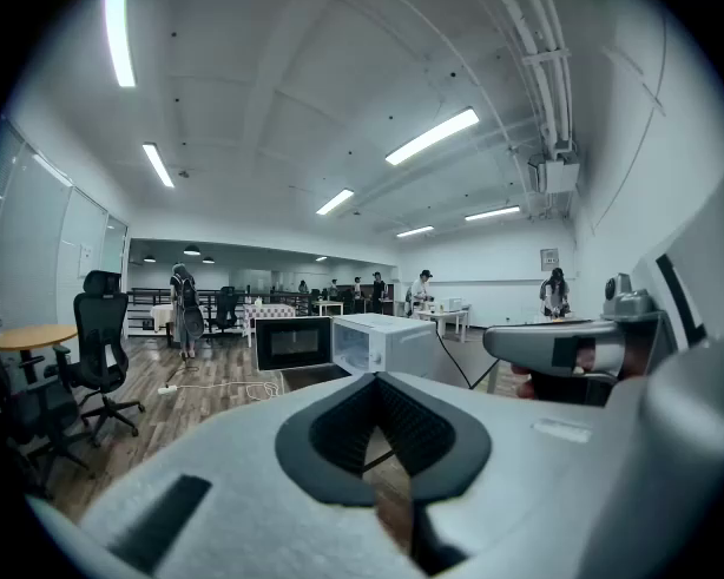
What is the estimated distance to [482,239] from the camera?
436.5 cm

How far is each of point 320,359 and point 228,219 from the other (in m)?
4.344

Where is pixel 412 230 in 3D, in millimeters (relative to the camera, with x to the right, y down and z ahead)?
(1387, -1647, 4709)

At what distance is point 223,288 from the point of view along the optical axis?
3.060 m

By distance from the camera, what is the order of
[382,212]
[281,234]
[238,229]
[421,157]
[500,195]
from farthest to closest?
[382,212]
[281,234]
[238,229]
[500,195]
[421,157]

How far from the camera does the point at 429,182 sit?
3.255 metres

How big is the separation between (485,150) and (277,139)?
3.340 m

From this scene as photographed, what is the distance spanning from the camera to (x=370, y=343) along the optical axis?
1.924 ft

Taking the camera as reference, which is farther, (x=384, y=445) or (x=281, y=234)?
(x=281, y=234)

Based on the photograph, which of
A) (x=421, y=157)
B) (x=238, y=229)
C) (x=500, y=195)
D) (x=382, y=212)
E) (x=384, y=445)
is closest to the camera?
(x=384, y=445)

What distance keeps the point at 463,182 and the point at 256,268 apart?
576.3cm

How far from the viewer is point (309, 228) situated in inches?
182.63

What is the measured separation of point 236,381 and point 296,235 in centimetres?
367.8

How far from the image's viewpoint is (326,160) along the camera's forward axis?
2.991 metres

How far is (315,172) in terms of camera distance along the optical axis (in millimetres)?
3321

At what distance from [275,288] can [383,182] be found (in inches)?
164.79

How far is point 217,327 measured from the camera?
135.91 inches

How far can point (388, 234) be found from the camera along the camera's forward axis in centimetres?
628.2

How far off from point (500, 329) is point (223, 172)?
191.04 inches

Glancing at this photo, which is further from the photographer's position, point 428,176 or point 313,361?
point 428,176

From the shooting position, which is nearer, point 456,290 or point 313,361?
point 313,361

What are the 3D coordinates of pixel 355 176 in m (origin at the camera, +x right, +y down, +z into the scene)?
(-0.155, -2.412, 3.421)

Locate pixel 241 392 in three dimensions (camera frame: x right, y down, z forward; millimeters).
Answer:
(-1343, 1132, 1615)
